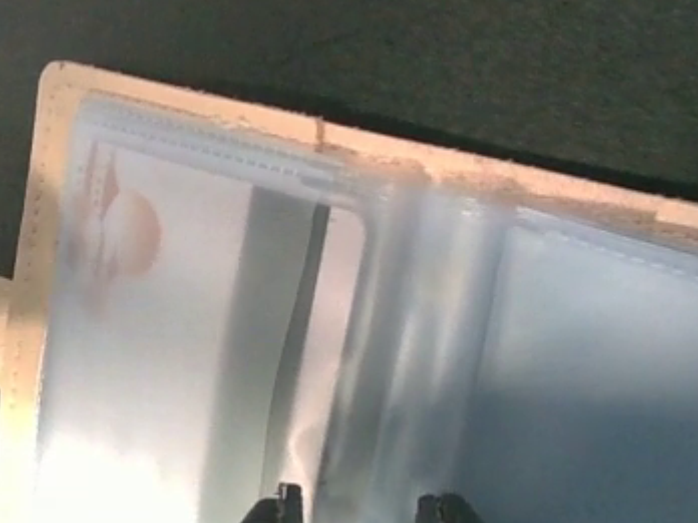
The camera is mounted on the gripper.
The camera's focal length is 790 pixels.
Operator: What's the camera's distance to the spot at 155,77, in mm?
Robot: Roughly 124 mm.
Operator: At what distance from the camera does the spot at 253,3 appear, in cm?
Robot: It's about 11.3 cm away.
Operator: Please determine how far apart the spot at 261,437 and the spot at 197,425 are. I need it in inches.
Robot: Close to 0.5 in.
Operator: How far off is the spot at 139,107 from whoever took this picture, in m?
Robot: It's roughly 0.123 m from the lens.
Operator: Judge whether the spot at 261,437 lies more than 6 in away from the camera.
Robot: No
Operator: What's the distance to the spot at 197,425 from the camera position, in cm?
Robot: That's 11.7 cm.
